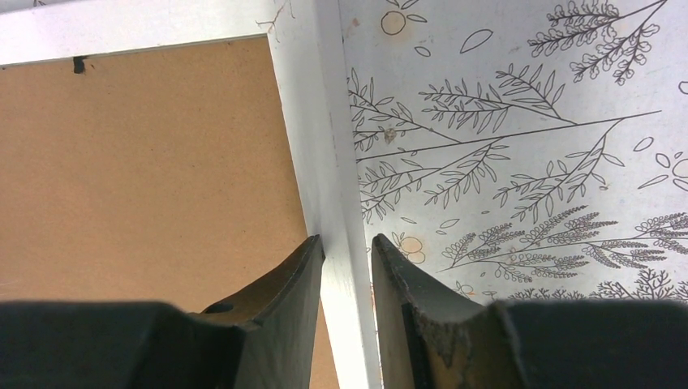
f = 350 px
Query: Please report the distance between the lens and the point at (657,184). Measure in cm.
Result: 12.8 cm.
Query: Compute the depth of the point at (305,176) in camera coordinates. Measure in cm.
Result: 15.2 cm.
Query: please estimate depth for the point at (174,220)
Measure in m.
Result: 0.178 m.
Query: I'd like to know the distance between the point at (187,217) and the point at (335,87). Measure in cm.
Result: 10.0 cm.
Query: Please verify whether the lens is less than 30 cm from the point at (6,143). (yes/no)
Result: Yes.
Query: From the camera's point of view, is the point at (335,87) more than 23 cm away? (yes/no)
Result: No.
